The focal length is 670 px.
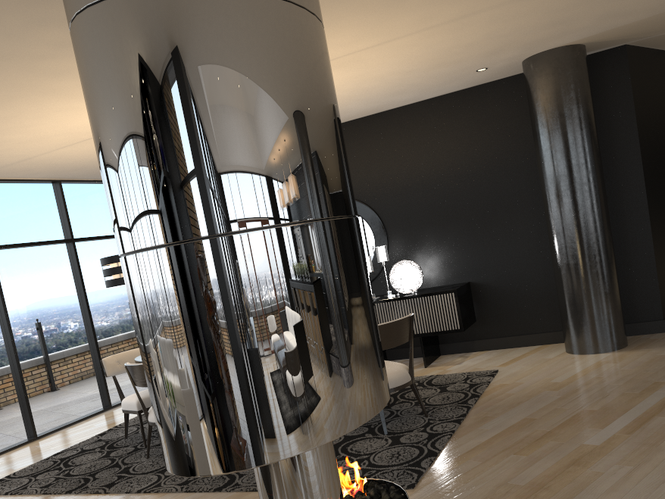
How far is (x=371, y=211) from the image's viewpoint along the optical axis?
24.8ft

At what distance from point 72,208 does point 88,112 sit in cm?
663

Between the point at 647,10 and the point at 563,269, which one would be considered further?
the point at 563,269

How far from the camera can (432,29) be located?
188 inches

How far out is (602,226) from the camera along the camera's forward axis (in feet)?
19.9

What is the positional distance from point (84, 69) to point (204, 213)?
1.56 feet

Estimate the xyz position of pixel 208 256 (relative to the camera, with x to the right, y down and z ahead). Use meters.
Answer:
(-0.30, 0.02, 1.64)

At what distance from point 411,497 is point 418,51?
334 cm

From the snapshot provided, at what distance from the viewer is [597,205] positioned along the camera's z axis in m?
6.06

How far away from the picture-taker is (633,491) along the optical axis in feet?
10.2

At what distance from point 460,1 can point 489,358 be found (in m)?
3.66

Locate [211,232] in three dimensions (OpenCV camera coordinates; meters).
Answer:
(-0.30, -0.04, 1.65)

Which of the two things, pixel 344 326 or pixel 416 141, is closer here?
pixel 344 326

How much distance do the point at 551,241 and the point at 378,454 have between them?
301 centimetres

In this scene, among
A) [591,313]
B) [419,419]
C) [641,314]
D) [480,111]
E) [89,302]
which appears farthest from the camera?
[89,302]

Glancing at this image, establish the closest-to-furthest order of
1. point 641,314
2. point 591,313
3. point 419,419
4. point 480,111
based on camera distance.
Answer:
point 419,419
point 591,313
point 641,314
point 480,111

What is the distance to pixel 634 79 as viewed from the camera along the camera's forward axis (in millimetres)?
6501

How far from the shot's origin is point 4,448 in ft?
21.3

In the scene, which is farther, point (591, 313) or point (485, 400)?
point (591, 313)

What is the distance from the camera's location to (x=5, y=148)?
228 inches

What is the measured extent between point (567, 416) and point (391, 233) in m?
3.46

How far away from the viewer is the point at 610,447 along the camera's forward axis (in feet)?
12.2

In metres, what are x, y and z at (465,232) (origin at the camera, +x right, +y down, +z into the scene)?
(1.41, -0.18, 7.17)
